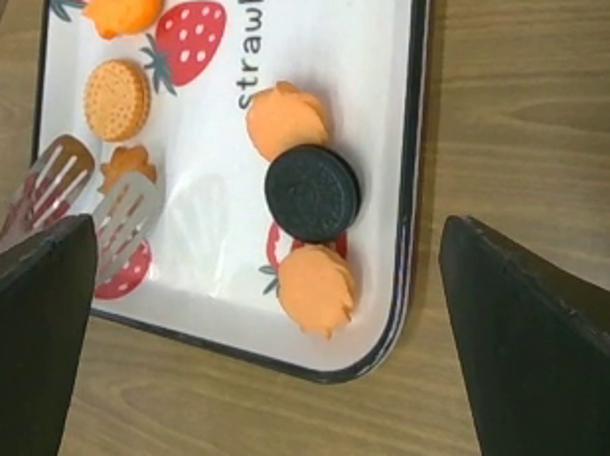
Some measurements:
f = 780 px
Suppose the black cookie located at (x=310, y=182) was accidentally set down in the small orange cookie located at (x=117, y=93)'s spot. To return it, should it go left or right in this view?
Options: right | left
Answer: right
A list of the two items meant to run from left to right was accidentally written right to left. Which item heads that mistaken list, the small orange cookie located at (x=117, y=93) or the black cookie located at (x=310, y=182)?
Options: the small orange cookie | the black cookie
Answer: the black cookie
